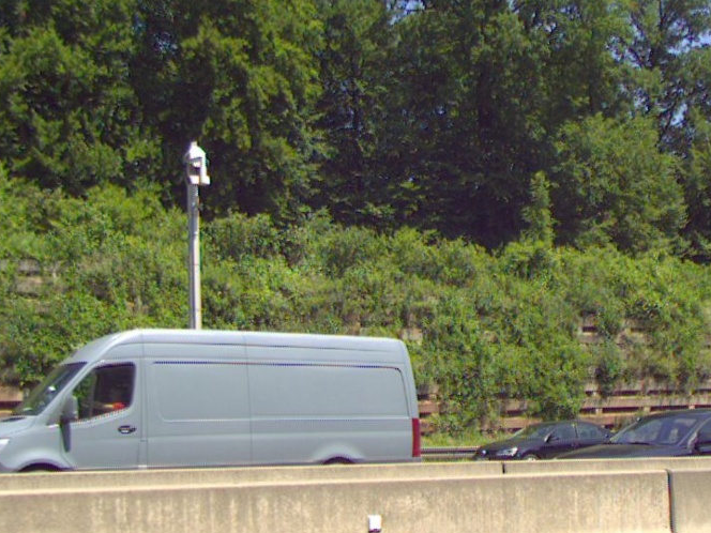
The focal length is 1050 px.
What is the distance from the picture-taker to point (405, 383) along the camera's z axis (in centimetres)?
1636

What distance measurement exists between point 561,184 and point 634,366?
21.3m

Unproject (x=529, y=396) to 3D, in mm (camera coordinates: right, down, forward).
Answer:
(6077, 4371, 36440)

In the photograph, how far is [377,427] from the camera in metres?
15.8

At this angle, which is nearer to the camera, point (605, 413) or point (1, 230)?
point (1, 230)

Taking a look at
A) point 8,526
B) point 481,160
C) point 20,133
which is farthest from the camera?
point 481,160

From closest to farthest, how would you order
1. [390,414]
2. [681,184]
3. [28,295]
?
[390,414] < [28,295] < [681,184]

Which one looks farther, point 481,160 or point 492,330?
point 481,160

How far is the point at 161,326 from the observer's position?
100ft

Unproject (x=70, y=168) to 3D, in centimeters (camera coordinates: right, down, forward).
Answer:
(-1259, -410, 4732)

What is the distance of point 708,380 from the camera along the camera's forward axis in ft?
137

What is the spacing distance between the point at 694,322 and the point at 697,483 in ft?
116

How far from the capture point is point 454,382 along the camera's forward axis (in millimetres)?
16835

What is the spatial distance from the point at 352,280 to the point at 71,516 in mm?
28604

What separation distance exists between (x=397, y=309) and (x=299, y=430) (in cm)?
2025

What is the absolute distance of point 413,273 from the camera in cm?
3646

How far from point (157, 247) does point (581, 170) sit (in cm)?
3428

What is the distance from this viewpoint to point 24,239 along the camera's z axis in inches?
1174

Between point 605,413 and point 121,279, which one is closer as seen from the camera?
point 121,279

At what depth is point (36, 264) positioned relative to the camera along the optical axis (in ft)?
97.6

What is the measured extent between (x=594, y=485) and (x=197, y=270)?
978 inches

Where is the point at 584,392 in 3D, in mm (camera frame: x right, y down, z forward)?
(8309, 4400, 37997)

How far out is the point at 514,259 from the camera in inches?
1567
